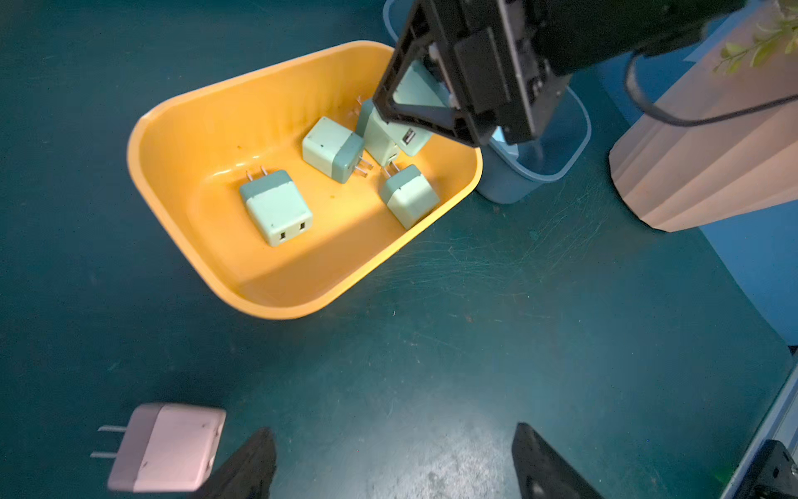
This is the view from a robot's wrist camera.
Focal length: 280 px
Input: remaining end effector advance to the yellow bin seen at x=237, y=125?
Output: ~169 millimeters
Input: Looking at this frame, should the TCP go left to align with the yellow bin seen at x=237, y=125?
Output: Yes
